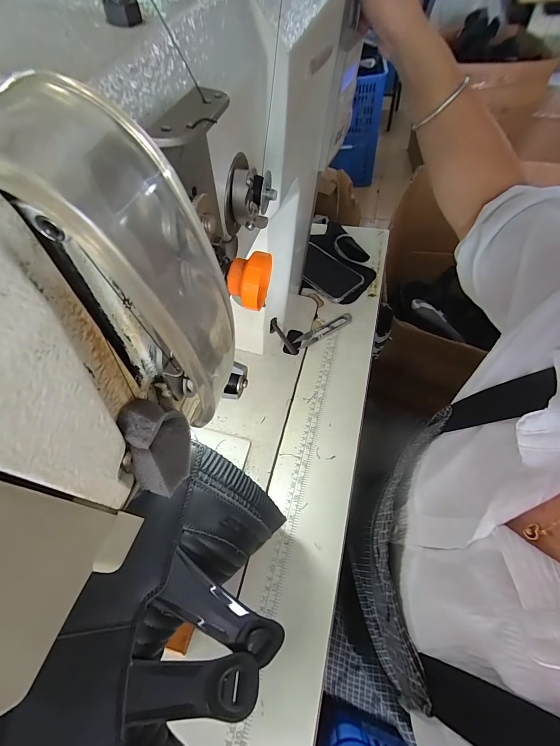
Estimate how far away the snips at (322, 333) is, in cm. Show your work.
Endpoints: (296, 345), (350, 314)
Real size ≈ 11.0 cm
Size in pixels = √((350 − 296)² + (345 − 314)²) = 62 px
Focal length ≈ 320 px
Distance from the camera = focal length × real size ÷ size in pixels = 320 × 11.0 ÷ 62 = 56.8 cm
